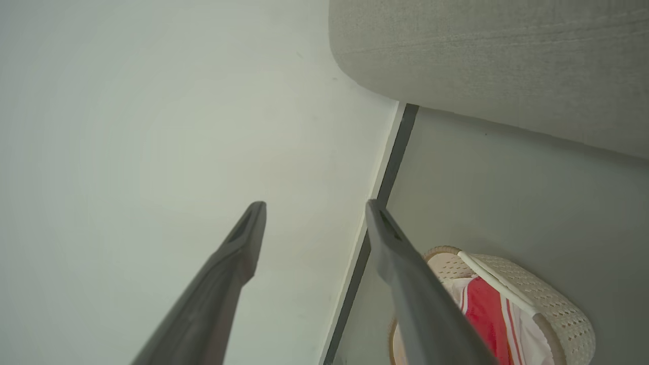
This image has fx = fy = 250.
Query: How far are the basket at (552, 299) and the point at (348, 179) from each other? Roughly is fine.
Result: My estimate is 461 mm.
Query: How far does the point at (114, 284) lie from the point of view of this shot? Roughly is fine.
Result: Somewhere near 596 mm.
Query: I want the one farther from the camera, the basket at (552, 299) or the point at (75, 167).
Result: That would be the point at (75, 167).
